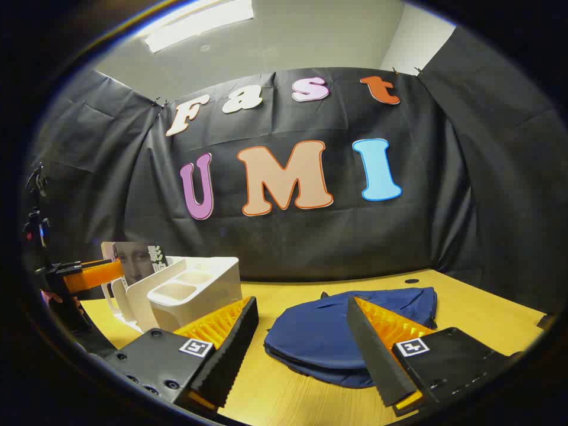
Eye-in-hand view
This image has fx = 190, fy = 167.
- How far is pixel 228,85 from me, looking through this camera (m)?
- 0.86 metres
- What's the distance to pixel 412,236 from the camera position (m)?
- 0.68 metres
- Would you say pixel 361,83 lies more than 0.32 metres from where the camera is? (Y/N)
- Y
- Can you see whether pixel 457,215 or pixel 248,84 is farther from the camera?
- pixel 248,84
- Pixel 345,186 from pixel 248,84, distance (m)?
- 0.86 metres
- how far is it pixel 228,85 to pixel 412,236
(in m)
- 1.37 metres
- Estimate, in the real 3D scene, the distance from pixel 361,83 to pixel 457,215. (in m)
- 0.89 metres
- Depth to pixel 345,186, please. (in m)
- 0.74 metres
